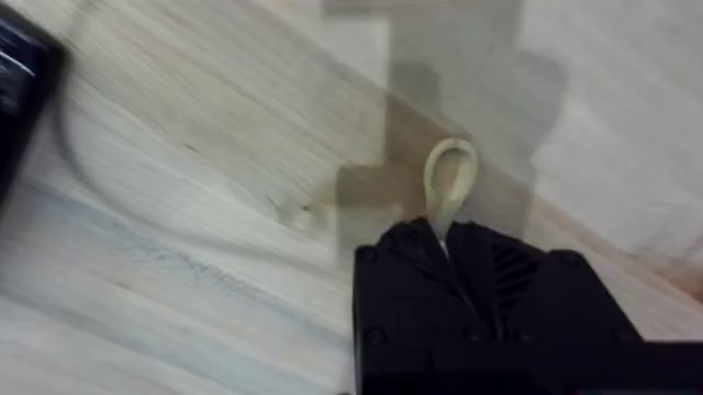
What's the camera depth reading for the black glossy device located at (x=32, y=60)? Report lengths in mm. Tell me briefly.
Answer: The black glossy device located at (x=32, y=60) sits about 178 mm away.
